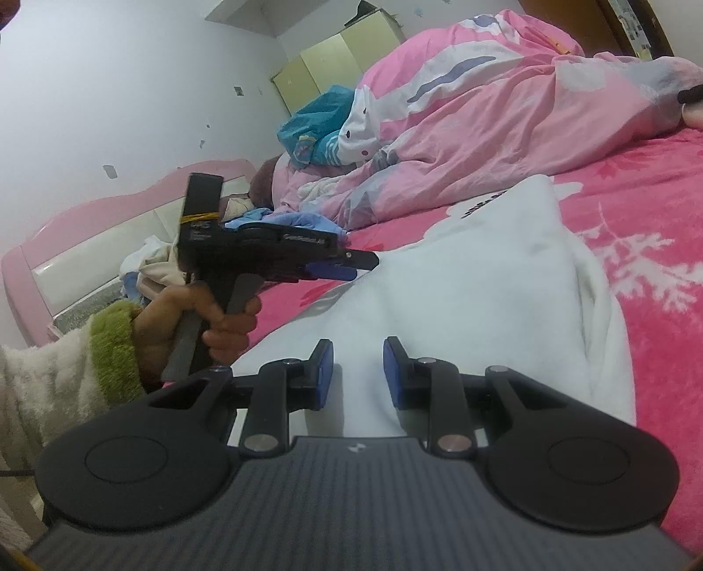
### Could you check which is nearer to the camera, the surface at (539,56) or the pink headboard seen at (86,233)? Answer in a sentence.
The surface at (539,56) is in front.

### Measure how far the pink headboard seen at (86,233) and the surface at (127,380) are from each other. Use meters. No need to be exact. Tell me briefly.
About 1.23 metres.

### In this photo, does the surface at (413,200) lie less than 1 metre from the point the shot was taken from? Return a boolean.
True

